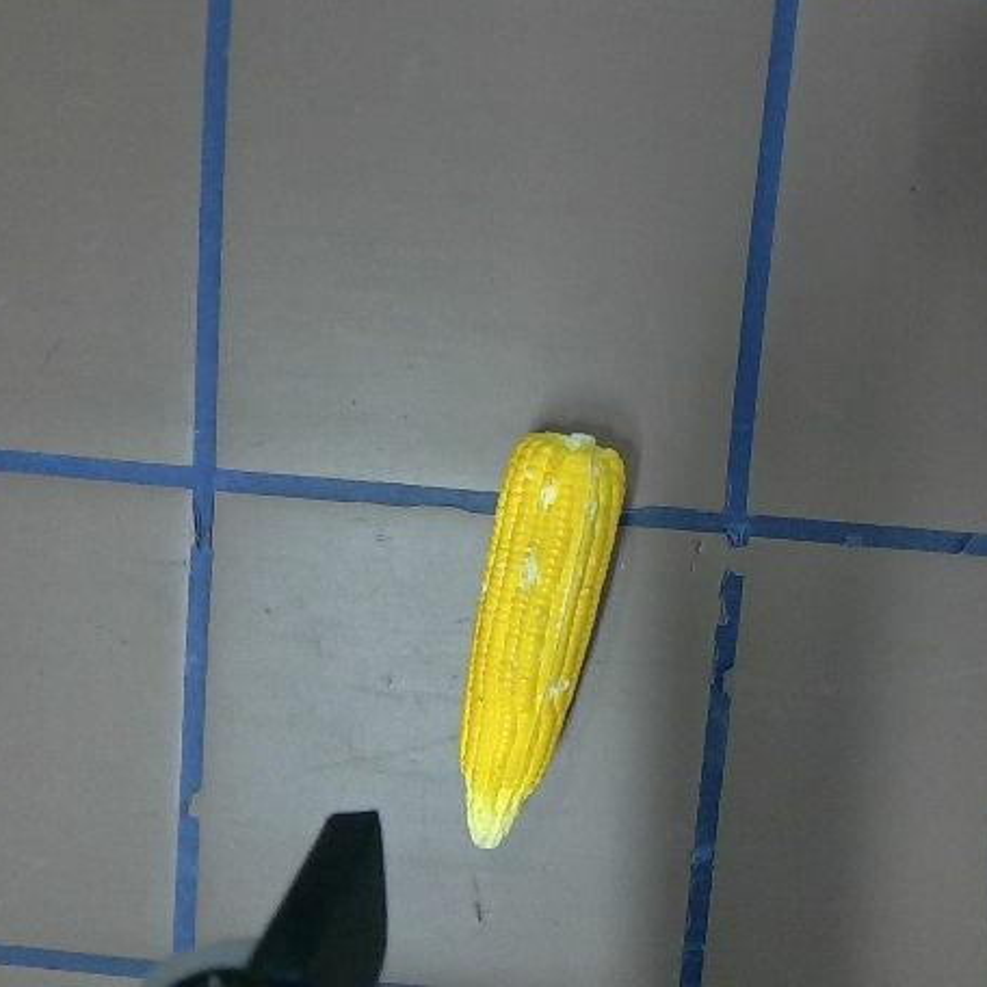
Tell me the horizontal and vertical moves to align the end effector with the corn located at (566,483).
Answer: left by 0.029 metres; up by 0.025 metres
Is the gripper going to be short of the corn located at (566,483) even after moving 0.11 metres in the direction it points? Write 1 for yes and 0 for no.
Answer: 1
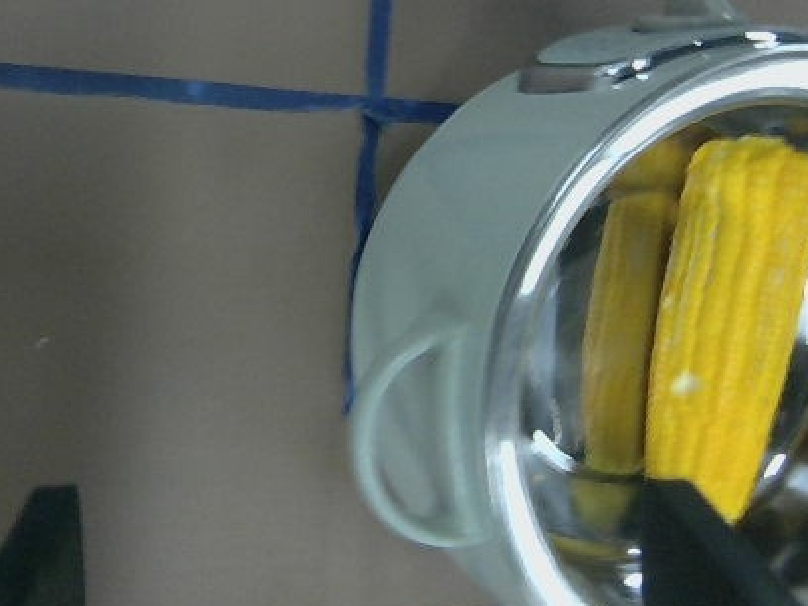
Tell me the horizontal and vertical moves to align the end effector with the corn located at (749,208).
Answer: right by 0.161 metres; up by 0.025 metres
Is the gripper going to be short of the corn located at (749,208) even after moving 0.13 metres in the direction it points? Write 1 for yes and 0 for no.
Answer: 1
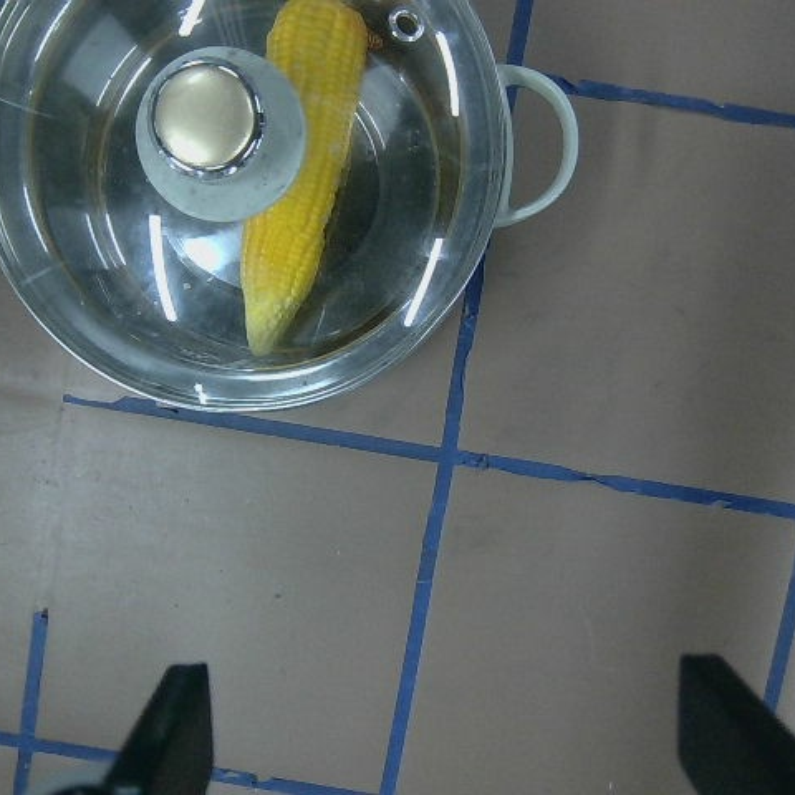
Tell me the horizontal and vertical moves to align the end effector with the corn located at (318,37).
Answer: left by 0.044 metres; up by 0.209 metres
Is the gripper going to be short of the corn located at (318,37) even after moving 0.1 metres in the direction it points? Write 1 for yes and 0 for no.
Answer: 1
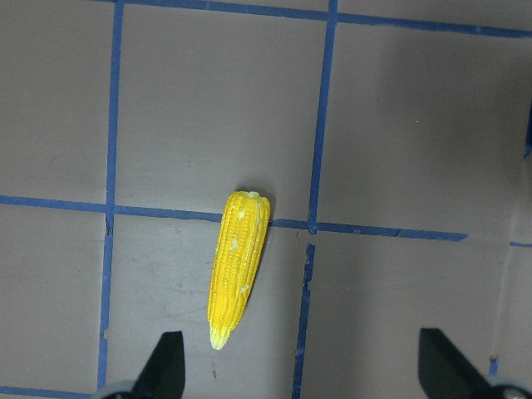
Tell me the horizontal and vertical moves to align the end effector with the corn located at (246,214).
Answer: left by 0.038 metres; up by 0.015 metres
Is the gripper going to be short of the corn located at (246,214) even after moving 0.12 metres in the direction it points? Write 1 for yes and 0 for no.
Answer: 1
